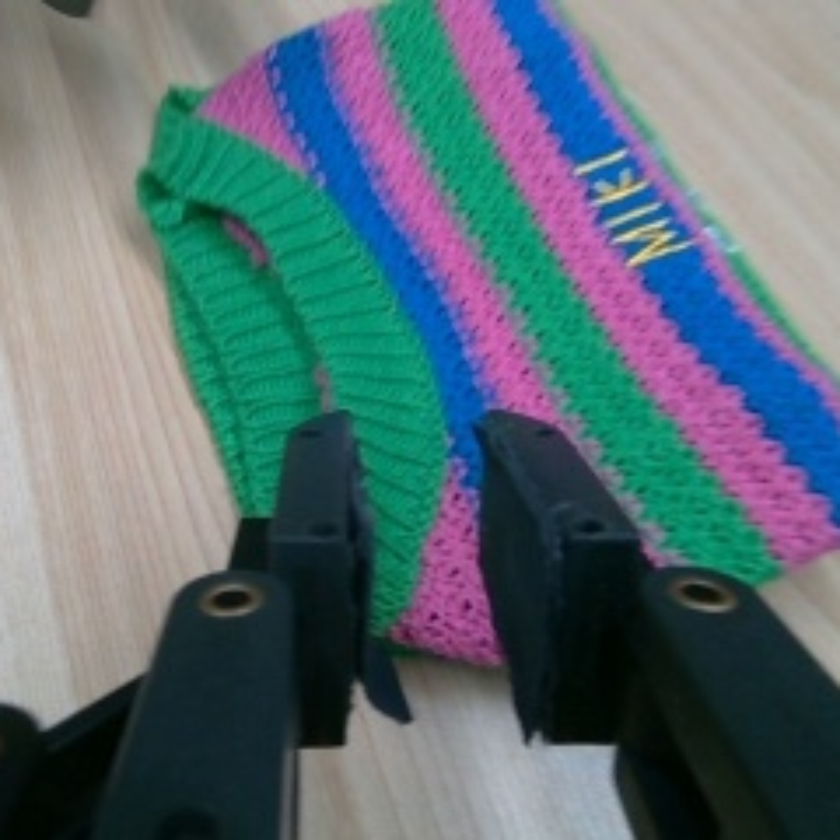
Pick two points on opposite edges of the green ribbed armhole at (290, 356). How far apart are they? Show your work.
Real size: about 4.6 cm
Opposite edges: (196, 393), (398, 314)
Apparent size = sqrt((398 - 196)^2 + (393 - 314)^2) = 217 px
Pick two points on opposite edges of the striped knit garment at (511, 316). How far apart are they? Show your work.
Real size: about 11.8 cm
Opposite edges: (221, 454), (711, 222)
Apparent size = sqrt((711 - 221)^2 + (454 - 222)^2) = 542 px
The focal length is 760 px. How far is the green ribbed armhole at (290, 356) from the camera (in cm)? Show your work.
Distance from the camera = focal length * real size / apparent size = 760 * 4.6 / 217 = 16.1 cm
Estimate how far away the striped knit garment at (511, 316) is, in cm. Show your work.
Distance from the camera = focal length * real size / apparent size = 760 * 11.8 / 542 = 16.5 cm
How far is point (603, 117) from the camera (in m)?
0.18
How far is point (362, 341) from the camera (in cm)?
15.8
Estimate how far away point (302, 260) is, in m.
0.17
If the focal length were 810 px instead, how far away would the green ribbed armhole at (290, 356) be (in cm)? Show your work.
Distance from the camera = focal length * real size / apparent size = 810 * 4.6 / 217 = 17.2 cm
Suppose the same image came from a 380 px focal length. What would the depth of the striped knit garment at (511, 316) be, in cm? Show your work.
Distance from the camera = focal length * real size / apparent size = 380 * 11.8 / 542 = 8.3 cm
